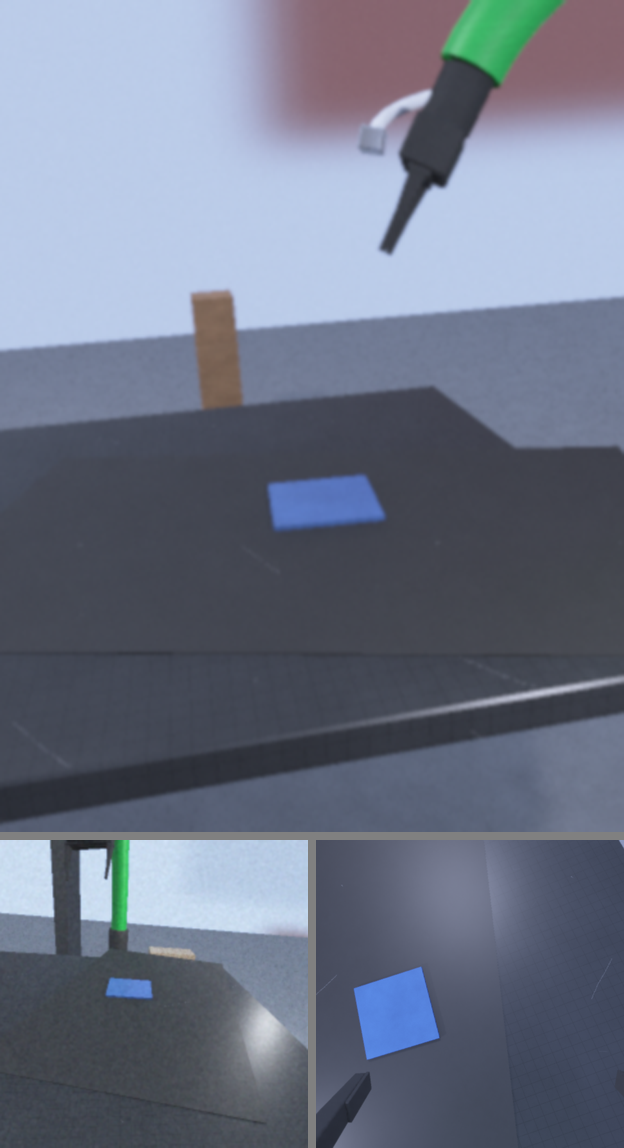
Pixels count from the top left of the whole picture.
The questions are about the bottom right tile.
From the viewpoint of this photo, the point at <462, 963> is 0.357 meters away.
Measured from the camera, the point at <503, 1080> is 0.319 meters away.
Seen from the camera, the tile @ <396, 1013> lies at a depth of 0.349 meters.
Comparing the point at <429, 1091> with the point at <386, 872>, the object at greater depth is the point at <386, 872>.
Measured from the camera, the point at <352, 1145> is 0.325 meters away.
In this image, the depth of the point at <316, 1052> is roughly 0.357 meters.
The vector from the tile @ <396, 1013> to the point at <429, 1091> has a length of 0.116 meters.
